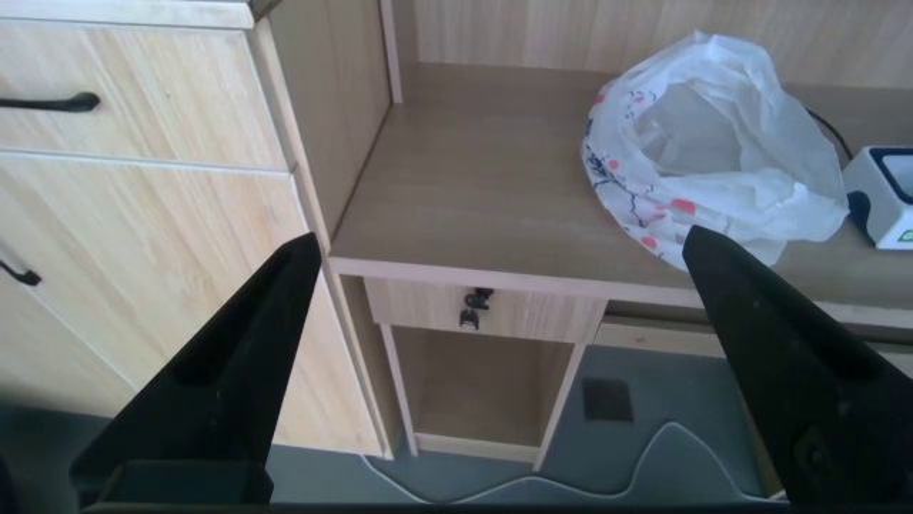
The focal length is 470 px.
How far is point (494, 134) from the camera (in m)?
0.64
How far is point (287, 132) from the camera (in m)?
0.40
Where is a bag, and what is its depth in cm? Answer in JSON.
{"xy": [713, 136], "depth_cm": 61.7}
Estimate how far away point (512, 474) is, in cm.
99.5
